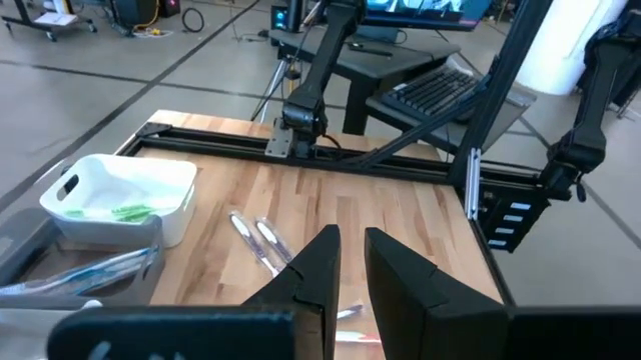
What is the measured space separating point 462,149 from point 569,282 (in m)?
1.53

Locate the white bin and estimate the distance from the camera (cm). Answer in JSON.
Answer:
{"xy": [119, 195], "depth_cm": 59.2}

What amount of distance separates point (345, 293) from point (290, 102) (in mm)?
396

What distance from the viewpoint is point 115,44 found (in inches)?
135.94

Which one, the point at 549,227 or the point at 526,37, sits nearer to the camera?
the point at 526,37

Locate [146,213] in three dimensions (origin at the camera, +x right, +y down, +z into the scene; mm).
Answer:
(-301, 52, 550)

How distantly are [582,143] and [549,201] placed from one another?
15.6 centimetres

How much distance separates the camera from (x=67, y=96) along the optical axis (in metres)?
2.52

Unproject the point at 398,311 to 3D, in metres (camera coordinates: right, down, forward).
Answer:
(0.017, 0.029, 0.074)

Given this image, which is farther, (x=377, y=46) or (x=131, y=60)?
(x=131, y=60)

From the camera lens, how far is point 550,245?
1901mm

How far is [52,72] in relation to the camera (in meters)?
2.79

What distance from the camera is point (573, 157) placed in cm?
69.0

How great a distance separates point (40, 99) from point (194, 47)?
1696 mm

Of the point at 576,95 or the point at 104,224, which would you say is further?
the point at 576,95

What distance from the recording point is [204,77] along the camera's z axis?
307.0 cm

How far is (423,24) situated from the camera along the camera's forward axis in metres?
1.06

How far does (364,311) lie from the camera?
1.559ft
